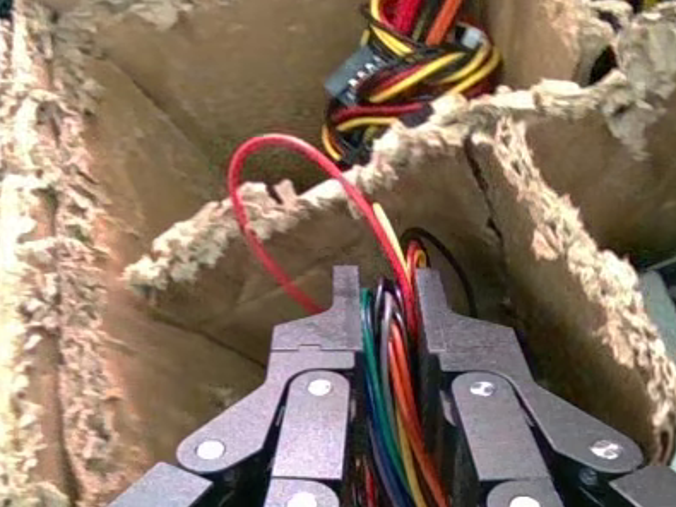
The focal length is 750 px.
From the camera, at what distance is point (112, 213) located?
200 millimetres

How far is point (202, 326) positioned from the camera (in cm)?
20.0

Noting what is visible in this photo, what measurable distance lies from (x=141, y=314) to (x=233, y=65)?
0.098 meters

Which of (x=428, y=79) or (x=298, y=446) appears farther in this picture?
(x=428, y=79)

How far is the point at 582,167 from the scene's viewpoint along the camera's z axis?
178 millimetres

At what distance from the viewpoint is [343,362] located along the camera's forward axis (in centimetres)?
12.2

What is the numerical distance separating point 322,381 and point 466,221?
0.266 ft

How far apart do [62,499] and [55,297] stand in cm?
4.7

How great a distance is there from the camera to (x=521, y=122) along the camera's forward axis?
16.0 centimetres

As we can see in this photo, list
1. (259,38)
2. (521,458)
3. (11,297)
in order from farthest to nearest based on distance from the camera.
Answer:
1. (259,38)
2. (11,297)
3. (521,458)

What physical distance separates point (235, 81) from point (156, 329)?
9.9cm

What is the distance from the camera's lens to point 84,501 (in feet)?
0.486

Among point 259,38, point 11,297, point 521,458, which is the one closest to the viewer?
point 521,458

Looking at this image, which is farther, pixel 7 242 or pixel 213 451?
pixel 7 242

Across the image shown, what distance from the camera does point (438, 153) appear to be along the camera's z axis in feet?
0.533

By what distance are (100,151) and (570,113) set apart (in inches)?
4.94

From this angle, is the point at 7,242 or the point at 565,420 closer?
the point at 565,420

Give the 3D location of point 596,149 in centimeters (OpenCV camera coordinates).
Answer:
(6.0, -2.4, 17.4)

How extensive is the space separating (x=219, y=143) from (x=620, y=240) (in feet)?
0.461

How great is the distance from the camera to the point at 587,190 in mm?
187

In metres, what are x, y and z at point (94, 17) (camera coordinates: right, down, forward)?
(-0.072, -0.070, 0.224)

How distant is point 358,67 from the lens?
0.242 meters

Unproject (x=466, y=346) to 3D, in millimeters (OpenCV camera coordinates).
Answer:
(22, 16, 127)
